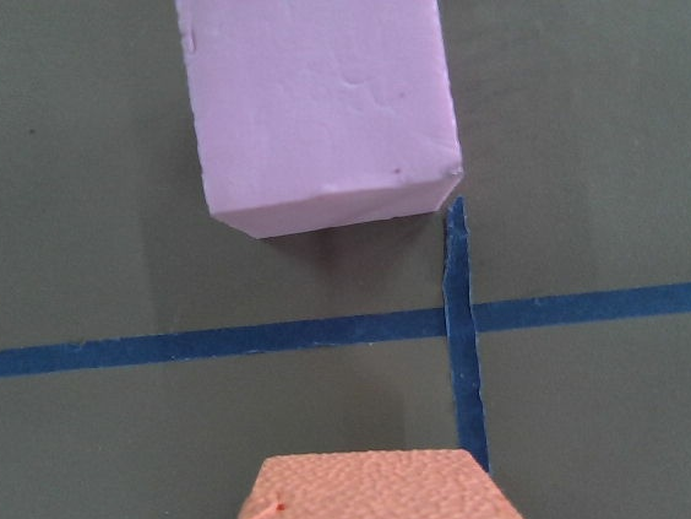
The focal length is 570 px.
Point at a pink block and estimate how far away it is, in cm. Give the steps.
Location: (322, 98)
Opposite edges: (195, 122), (447, 84)
Size in the image = √((447 − 195)² + (122 − 84)²) = 255 px
Real size ≈ 6.1 cm
Depth = focal length × real size ÷ size in the image = 570 × 6.1 ÷ 255 = 13.6 cm
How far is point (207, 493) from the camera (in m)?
0.196
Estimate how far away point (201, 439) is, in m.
0.196
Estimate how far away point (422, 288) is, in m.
0.193
